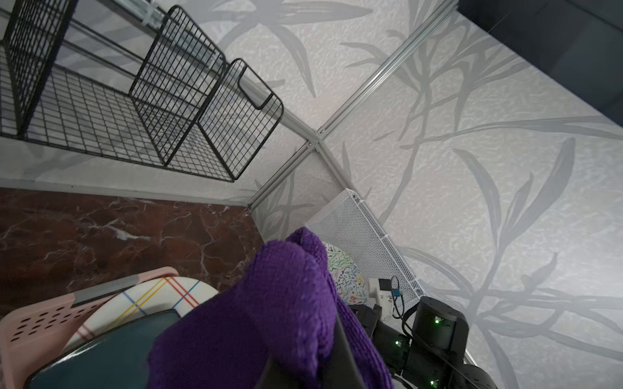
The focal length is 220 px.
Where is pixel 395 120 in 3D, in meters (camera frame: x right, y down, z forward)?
(0.280, -0.224, 0.718)

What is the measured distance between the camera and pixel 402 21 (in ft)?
2.061

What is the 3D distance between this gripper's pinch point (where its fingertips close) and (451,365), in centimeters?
36.0

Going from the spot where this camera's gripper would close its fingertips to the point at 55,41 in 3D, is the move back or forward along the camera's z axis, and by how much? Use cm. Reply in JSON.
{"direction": "forward", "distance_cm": 6.7}

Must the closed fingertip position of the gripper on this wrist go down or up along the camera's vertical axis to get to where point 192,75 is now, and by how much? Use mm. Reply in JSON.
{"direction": "up", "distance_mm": 260}

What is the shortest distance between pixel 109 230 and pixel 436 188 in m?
0.821

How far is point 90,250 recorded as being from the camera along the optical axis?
0.413 metres

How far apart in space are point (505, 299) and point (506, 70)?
22.25 inches

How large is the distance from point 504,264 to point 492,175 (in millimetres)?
219

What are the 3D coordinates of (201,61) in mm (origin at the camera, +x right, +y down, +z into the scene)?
(-195, -222, 391)

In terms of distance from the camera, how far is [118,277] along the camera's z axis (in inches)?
16.61

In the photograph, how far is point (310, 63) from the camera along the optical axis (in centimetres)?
57.3

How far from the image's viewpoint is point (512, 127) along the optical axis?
22.62 inches

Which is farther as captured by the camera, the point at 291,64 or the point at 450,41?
the point at 450,41

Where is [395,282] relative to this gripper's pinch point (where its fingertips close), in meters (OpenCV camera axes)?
(0.248, 0.193, 0.542)

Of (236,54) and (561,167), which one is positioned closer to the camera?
(236,54)

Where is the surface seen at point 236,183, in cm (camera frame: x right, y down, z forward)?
(-27.2, -3.3, 80.1)

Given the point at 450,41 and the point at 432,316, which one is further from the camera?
the point at 450,41

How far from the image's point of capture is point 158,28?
324 mm

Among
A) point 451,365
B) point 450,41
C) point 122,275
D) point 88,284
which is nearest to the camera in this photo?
point 451,365

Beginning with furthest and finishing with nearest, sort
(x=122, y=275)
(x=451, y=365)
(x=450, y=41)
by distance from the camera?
(x=450, y=41) → (x=122, y=275) → (x=451, y=365)

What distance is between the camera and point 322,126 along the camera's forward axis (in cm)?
80.8

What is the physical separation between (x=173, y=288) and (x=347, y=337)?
0.429 m

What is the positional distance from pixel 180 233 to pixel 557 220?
0.939m

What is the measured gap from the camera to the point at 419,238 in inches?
25.73

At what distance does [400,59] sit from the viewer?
0.710 metres

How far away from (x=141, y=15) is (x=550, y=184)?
0.878 meters
